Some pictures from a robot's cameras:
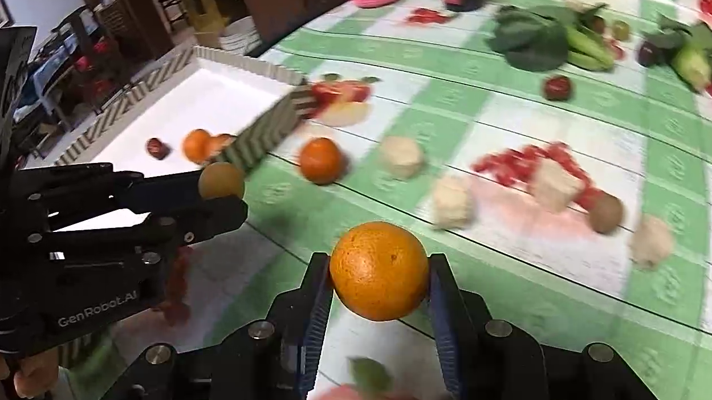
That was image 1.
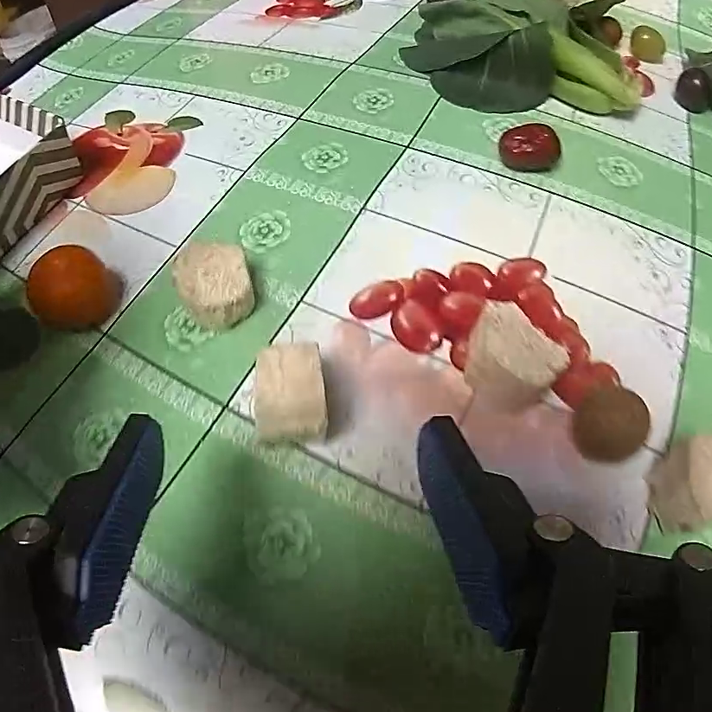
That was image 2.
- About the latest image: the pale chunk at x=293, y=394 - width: 2.0 cm
